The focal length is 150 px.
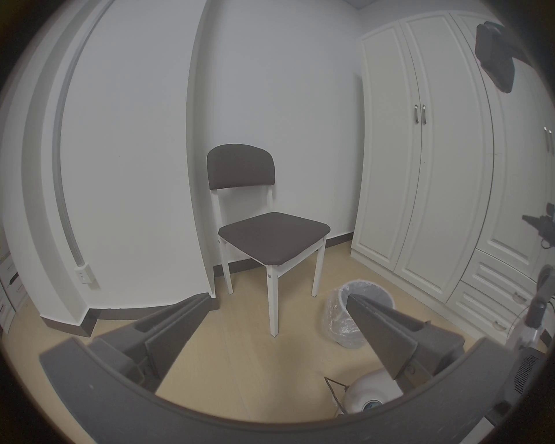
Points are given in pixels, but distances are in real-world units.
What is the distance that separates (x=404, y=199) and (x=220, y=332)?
3.965ft

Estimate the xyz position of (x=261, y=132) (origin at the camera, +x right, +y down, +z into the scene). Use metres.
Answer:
(-0.090, -0.528, 0.791)

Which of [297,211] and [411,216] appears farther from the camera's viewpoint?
[297,211]

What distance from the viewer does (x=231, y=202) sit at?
2.791ft

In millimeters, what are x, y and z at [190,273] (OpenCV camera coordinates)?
(-387, 226, 595)

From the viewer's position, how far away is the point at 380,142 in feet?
2.50

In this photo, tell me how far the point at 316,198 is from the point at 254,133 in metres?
0.64

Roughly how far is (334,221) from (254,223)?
0.84m

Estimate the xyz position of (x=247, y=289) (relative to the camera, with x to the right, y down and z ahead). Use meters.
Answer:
(-0.184, 0.403, 0.860)

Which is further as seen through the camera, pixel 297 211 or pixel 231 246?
pixel 297 211

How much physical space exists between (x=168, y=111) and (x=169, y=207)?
0.35 m

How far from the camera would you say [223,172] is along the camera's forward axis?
0.61 meters

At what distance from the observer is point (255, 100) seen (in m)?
0.71

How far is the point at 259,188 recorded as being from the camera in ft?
2.93

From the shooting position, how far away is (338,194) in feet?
3.90

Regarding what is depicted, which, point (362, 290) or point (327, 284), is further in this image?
point (327, 284)

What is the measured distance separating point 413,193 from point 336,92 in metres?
0.92

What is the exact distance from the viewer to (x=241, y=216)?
90.3 centimetres

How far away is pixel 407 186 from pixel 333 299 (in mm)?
746

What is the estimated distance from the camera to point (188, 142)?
1.653 feet

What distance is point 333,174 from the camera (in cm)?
110.4

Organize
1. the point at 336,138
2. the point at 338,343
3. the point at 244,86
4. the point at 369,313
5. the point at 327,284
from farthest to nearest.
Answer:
1. the point at 336,138
2. the point at 327,284
3. the point at 244,86
4. the point at 338,343
5. the point at 369,313

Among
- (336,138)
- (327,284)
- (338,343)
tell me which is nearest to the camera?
(338,343)
